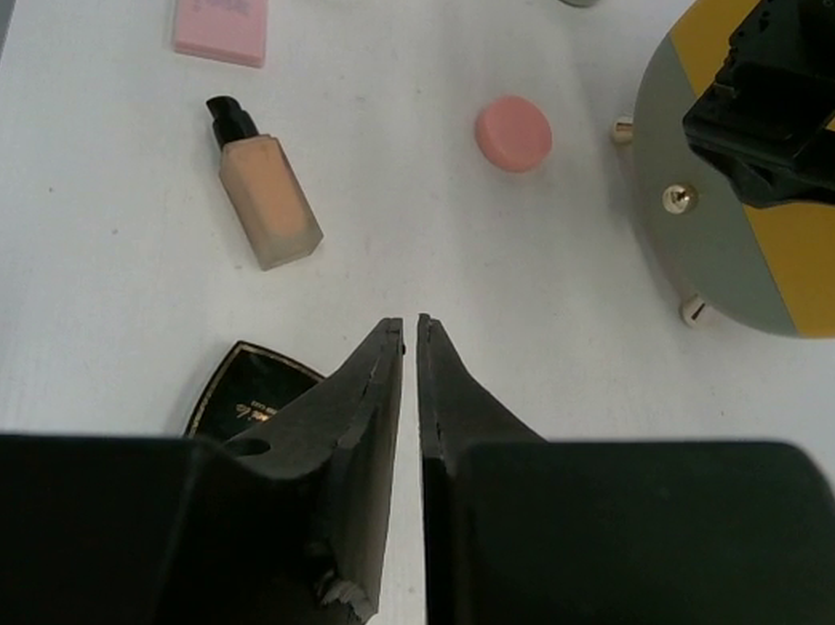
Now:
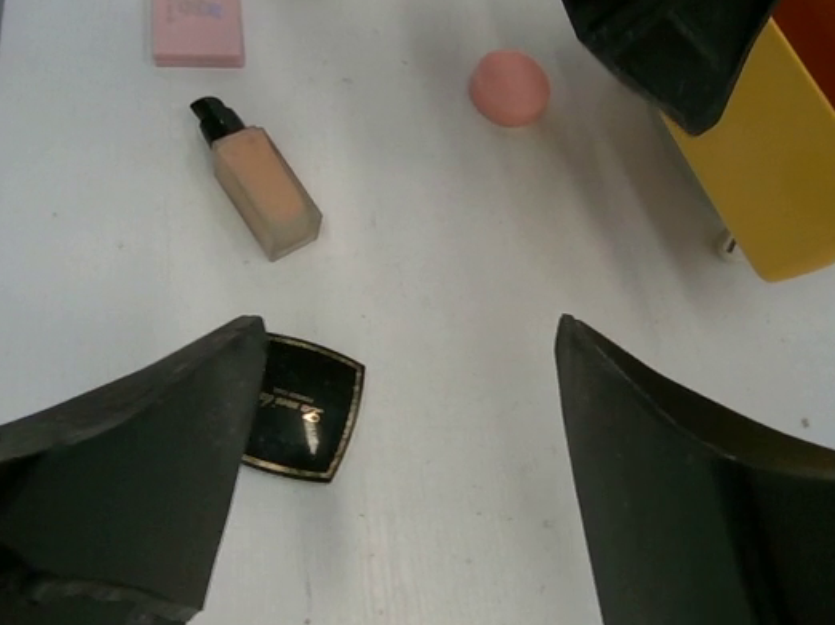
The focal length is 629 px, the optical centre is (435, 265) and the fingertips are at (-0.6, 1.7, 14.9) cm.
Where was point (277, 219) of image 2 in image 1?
[278, 231]
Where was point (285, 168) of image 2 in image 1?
[292, 181]
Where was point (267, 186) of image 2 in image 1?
[274, 198]
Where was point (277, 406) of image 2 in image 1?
[252, 419]
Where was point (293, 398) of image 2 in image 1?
[267, 413]
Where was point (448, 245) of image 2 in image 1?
[435, 279]
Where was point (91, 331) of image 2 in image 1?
[73, 314]
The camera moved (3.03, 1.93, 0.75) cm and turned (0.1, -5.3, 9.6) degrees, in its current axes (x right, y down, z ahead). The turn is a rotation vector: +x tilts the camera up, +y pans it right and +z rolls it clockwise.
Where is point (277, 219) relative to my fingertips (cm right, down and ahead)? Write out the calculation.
In image 1: (278, 231)
Lens distortion: small
With the camera's turn undone = (278, 231) rotated by (-0.1, 5.3, -9.6) degrees = (335, 254)
Shift in x = 335 - 277 = 58 px
Pixels from centre = 335 - 435 = -100 px
Depth = (focal length · move right - pixels from centre · move ahead) / shift = (629 · 3.03 - (-100) · 0.75) / 58 = (1905.87 - (-75)) / 58 = 1980.87 / 58 = 34.2 cm
Right of the camera = (x - centre x) · depth / focal length = (277 - 435) · 34.2 / 629 = -8.6 cm
Down from the camera = (y - centre y) · depth / focal length = (219 - 265) · 34.2 / 629 = -2.5 cm
Offset = (right, down, depth) - fingertips = (-8.6, -2.5, 34.2) - (-0.6, 1.7, 14.9) = (-8.0, -4.2, 19.3) cm
Between the fingers? no
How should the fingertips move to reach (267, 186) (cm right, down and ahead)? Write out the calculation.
In image 1: (274, 198)
Lens distortion: small
With the camera's turn undone = (274, 198) rotated by (-0.1, 5.3, -9.6) degrees = (326, 223)
Shift in x = 326 - 267 = 59 px
Pixels from centre = 326 - 435 = -109 px
Depth = (focal length · move right - pixels from centre · move ahead) / shift = (629 · 3.03 - (-109) · 0.75) / 59 = (1905.87 - (-81.75)) / 59 = 1987.62 / 59 = 33.7 cm
Right of the camera = (x - centre x) · depth / focal length = (267 - 435) · 33.7 / 629 = -9.0 cm
Down from the camera = (y - centre y) · depth / focal length = (186 - 265) · 33.7 / 629 = -4.2 cm
Offset = (right, down, depth) - fingertips = (-9.0, -4.2, 33.7) - (-0.6, 1.7, 14.9) = (-8.4, -5.9, 18.8) cm
Between the fingers? no
